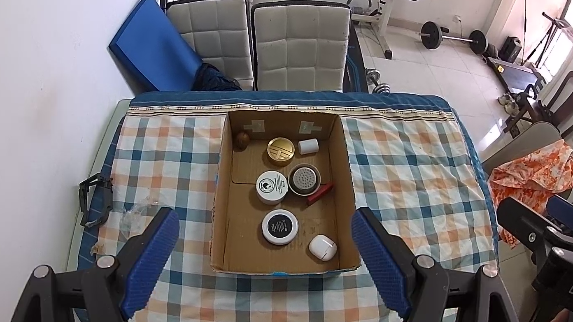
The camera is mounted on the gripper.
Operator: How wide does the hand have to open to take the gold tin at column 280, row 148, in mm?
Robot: 69
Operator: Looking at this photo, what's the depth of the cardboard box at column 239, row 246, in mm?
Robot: 507
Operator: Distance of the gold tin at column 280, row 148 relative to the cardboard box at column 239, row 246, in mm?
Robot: 250
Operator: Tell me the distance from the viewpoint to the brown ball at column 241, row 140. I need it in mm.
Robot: 625
